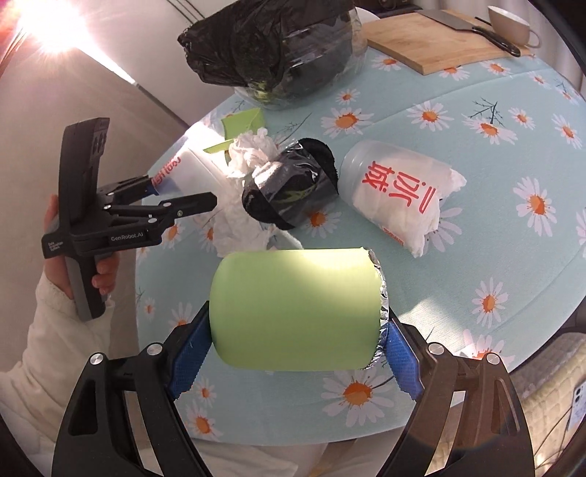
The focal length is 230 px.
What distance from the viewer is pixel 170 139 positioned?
1000 millimetres

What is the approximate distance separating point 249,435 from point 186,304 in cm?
18.1

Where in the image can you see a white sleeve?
(66,330)

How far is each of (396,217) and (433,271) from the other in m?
0.064

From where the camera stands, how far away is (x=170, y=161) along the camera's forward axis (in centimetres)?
18.0

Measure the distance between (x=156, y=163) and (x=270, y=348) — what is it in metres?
0.572

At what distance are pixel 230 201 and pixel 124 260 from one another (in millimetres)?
522

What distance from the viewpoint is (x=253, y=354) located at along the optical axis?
98 mm

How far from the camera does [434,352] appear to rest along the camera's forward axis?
6.7 centimetres

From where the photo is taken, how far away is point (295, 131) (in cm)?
27.2

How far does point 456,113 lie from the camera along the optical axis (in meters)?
0.175

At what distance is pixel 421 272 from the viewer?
0.521ft

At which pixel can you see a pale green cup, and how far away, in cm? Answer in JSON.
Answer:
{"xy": [293, 308], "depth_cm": 9.5}

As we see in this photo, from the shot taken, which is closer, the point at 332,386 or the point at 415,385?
the point at 415,385

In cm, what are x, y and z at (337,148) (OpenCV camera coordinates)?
(5.0, -10.7, 23.3)

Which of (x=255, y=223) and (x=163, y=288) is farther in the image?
(x=163, y=288)

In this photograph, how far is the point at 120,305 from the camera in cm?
46.6

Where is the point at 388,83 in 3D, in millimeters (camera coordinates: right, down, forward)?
(132, -219, 230)

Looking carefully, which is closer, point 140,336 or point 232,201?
point 232,201
